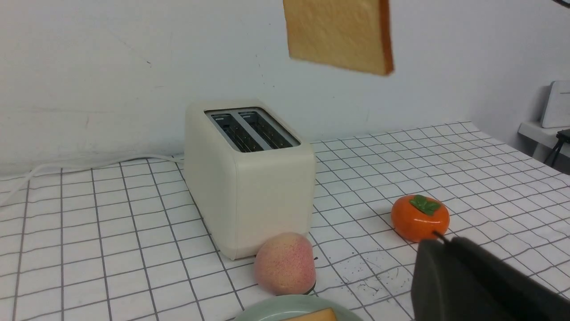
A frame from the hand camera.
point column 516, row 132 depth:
1257 millimeters
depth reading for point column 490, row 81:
1089 millimeters
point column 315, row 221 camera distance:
654 millimeters
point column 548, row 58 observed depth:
1139 millimeters
